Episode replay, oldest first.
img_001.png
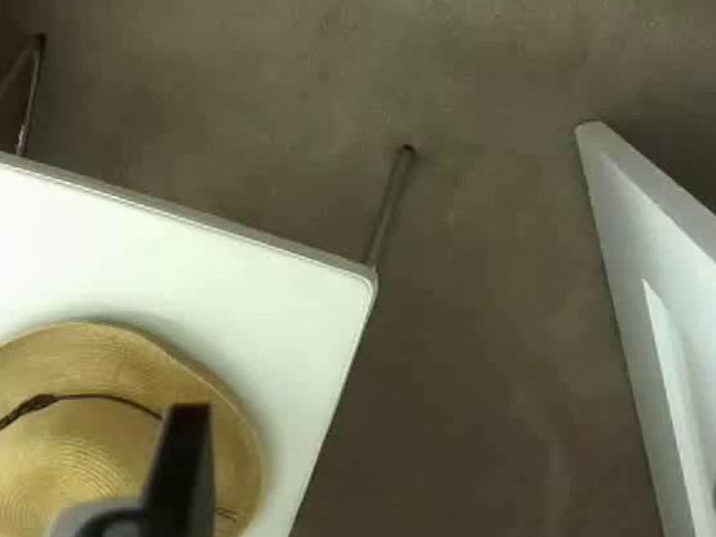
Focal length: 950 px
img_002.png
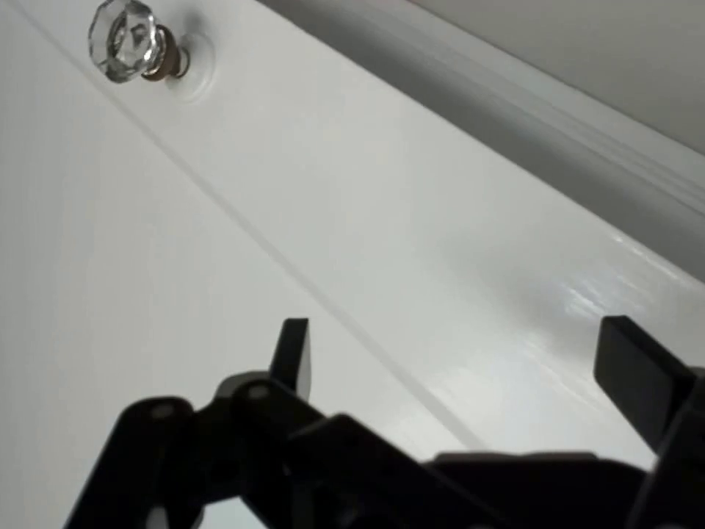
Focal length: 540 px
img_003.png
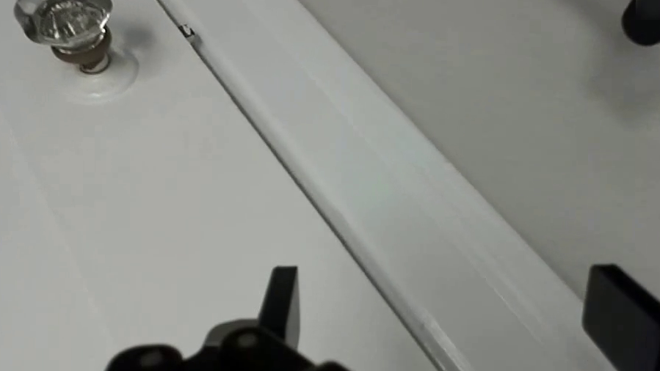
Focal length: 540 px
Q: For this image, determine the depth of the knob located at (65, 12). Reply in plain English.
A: It's roughly 330 mm from the lens.
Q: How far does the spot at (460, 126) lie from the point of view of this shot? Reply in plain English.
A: About 387 mm.
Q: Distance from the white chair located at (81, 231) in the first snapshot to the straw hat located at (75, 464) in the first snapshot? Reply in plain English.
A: Roughly 197 mm in a straight line.
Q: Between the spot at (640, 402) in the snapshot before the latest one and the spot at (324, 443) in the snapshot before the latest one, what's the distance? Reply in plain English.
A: They're about 91 mm apart.
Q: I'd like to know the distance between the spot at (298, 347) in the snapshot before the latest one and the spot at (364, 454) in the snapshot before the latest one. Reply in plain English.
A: Around 51 mm.
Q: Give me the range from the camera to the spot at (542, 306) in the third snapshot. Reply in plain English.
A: The camera is 314 mm from the spot at (542, 306) in the third snapshot.
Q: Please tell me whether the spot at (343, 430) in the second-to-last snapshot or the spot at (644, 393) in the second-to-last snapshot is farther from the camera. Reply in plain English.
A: The spot at (644, 393) in the second-to-last snapshot lies farther out.
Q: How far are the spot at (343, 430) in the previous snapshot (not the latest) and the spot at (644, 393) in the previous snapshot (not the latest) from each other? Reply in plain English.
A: The distance is about 85 mm.
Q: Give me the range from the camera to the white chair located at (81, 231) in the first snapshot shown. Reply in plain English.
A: I'd say 798 mm.
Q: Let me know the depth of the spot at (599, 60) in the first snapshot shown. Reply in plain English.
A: The depth is 1195 mm.
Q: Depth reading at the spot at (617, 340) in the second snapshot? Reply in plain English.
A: I'd say 147 mm.
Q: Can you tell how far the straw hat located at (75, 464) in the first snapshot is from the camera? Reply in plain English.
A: I'd estimate 773 mm.
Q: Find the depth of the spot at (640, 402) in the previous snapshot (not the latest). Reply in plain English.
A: Around 137 mm.
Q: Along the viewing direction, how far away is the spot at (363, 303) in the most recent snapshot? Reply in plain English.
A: The camera is 313 mm from the spot at (363, 303) in the most recent snapshot.
